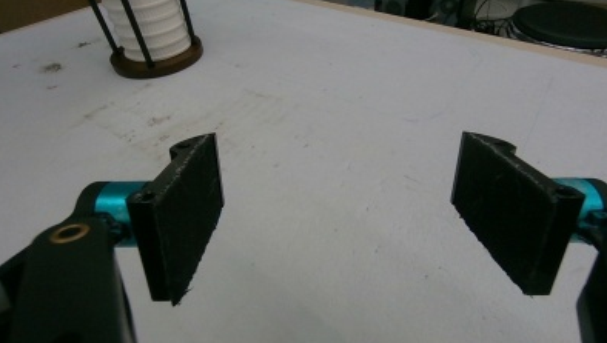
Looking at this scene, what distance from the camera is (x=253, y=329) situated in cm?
17.5

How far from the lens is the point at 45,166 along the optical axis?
0.280 metres

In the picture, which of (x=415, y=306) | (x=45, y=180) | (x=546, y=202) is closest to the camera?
(x=546, y=202)

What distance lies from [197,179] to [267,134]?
0.200 metres

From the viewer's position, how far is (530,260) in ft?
0.255

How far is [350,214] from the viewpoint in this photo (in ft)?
0.736

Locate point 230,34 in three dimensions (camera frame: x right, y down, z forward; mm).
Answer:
(-100, -188, 459)

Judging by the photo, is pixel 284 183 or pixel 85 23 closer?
pixel 284 183

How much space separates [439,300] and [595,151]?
0.190 meters

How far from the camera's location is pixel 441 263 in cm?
19.4

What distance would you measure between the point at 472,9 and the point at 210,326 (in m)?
1.931

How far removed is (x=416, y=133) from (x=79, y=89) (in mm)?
359

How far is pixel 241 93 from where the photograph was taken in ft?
1.130

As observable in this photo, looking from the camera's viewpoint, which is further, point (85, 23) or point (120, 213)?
point (85, 23)

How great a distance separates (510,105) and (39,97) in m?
0.479

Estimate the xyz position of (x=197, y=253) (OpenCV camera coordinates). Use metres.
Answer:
(-0.029, 0.023, 0.093)

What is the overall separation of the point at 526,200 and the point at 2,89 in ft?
1.655

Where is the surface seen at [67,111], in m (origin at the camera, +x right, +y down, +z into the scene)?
(-0.238, -0.061, 0.340)

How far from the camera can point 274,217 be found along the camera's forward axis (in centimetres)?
22.7

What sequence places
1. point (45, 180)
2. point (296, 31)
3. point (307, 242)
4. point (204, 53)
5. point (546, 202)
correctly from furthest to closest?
point (296, 31), point (204, 53), point (45, 180), point (307, 242), point (546, 202)

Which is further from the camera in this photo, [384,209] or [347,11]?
[347,11]

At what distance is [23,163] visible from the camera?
0.284 metres

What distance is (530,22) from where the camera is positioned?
0.930 m
